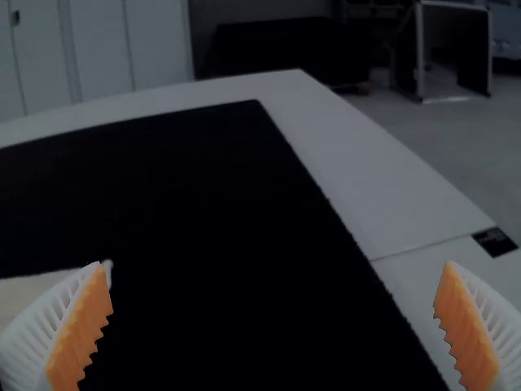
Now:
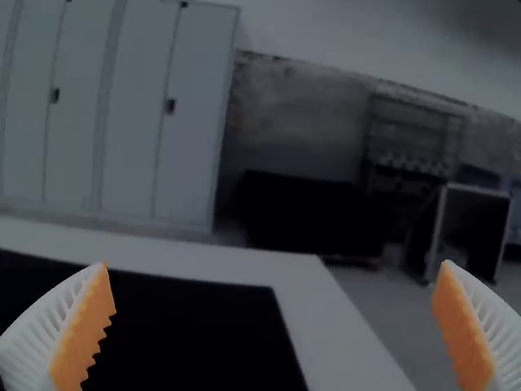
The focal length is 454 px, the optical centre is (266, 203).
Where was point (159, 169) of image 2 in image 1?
[131, 43]
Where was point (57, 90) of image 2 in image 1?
[15, 7]
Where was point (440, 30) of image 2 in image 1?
out of view
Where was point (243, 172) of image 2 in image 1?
[215, 26]
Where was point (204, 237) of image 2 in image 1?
hidden
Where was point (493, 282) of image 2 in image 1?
[488, 95]
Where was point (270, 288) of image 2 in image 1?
[257, 101]
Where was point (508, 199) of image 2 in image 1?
[485, 12]
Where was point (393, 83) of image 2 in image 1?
out of view
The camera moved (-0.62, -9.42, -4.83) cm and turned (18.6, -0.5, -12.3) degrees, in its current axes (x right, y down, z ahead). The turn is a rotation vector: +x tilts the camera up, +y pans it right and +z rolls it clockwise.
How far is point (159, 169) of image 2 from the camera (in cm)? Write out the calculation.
Same point in image 1: (131, 43)
Lens distortion: too large to triangulate
Depth ~ 359.0 cm
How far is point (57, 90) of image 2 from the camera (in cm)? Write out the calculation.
Same point in image 1: (15, 7)
Lens distortion: too large to triangulate
Depth ~ 327.9 cm
